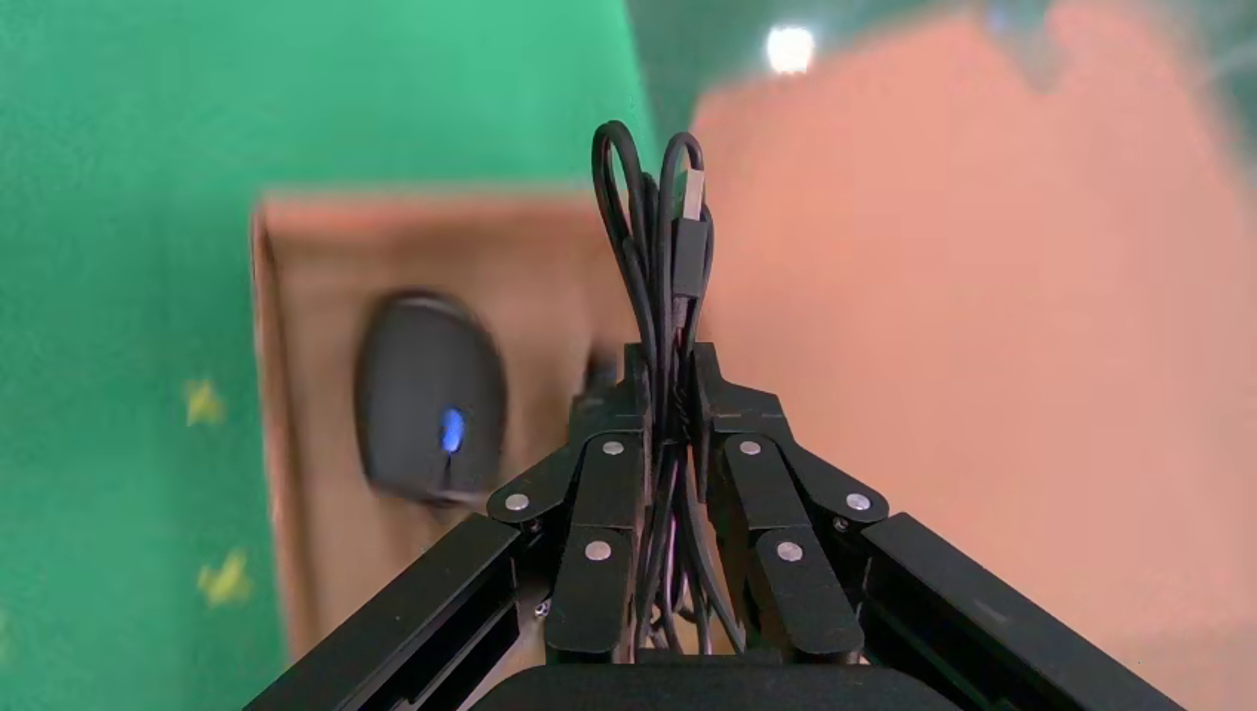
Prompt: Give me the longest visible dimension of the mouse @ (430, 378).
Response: It measures roughly 9.7 cm.

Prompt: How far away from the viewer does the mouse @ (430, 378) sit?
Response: 29.5 cm or so.

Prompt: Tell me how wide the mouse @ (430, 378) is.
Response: 6.6 cm or so.

